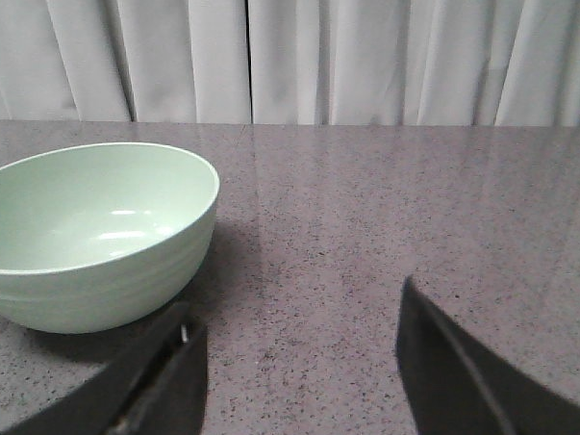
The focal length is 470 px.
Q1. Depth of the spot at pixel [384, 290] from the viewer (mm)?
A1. approximately 412 millimeters

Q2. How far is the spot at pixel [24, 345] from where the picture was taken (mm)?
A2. approximately 361 millimeters

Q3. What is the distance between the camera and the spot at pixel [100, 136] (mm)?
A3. approximately 726 millimeters

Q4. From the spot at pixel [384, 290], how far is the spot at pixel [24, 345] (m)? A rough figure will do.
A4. approximately 0.29 meters

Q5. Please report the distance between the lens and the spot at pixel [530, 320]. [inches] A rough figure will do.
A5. approximately 15 inches

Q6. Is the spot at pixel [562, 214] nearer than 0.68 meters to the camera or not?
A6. yes

